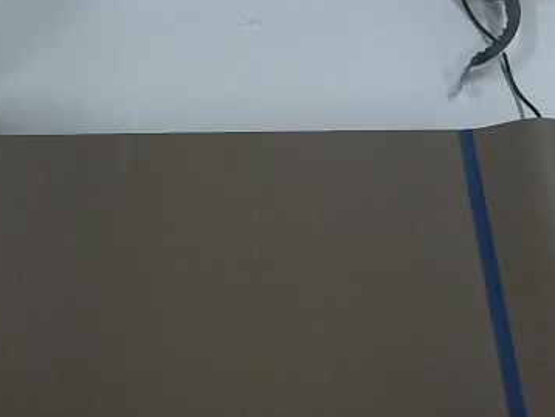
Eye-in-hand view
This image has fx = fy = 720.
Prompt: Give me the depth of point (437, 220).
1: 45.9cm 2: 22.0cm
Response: 1

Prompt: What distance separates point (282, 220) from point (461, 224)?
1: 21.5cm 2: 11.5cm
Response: 2

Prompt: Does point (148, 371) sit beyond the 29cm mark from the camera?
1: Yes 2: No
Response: 1

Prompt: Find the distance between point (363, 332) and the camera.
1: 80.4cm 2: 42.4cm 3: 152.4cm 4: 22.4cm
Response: 2

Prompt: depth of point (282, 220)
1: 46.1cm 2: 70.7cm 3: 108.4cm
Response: 1

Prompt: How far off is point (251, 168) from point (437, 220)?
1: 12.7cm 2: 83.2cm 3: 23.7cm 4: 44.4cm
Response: 1

